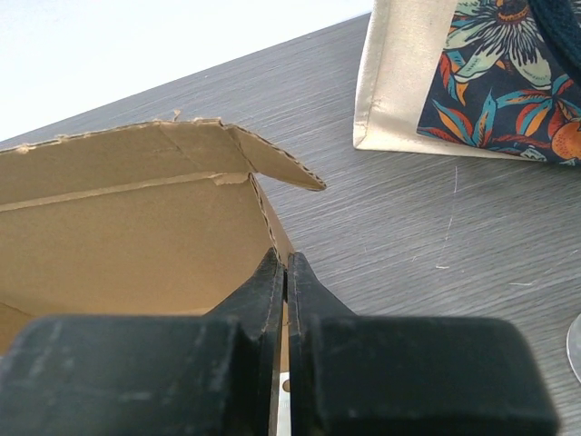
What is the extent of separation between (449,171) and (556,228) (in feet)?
0.279

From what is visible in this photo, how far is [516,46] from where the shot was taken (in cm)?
21.1

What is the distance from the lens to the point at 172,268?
176 mm

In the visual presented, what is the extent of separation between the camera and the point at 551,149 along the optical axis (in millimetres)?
242

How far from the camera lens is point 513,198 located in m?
0.262

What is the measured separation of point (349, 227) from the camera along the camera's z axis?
0.282 m

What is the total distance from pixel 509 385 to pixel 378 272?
227 mm

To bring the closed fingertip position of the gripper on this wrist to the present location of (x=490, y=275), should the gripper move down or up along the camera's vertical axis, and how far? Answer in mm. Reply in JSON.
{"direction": "down", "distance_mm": 20}

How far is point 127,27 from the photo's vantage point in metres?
0.472

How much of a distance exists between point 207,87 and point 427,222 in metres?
0.335

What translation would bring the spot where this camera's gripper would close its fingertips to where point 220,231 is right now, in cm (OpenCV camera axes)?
(-2.8, -1.2, 0.2)

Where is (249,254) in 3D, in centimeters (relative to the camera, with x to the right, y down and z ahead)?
(-2.0, 1.7, 16.4)

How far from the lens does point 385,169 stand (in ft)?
1.012

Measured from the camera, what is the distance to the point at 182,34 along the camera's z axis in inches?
19.32

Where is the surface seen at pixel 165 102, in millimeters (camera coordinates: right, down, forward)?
(-166, -152, 466)

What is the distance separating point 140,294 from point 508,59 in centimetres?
26.4

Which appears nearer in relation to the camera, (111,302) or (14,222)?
(14,222)

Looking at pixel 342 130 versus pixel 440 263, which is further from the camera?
pixel 342 130

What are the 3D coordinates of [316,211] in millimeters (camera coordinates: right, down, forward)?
(21, -5, 300)

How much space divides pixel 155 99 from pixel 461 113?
15.16 inches

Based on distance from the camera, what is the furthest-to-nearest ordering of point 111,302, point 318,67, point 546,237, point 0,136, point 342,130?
point 0,136 > point 318,67 > point 342,130 > point 546,237 > point 111,302

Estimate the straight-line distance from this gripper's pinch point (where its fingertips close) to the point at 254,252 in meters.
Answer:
0.020

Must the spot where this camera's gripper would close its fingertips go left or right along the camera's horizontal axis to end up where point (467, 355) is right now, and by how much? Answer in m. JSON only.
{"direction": "right", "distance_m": 0.019}

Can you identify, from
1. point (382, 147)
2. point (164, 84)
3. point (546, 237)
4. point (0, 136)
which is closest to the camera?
point (546, 237)

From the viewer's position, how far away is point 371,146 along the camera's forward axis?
323 mm

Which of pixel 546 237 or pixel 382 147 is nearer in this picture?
pixel 546 237

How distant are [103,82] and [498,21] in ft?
1.686
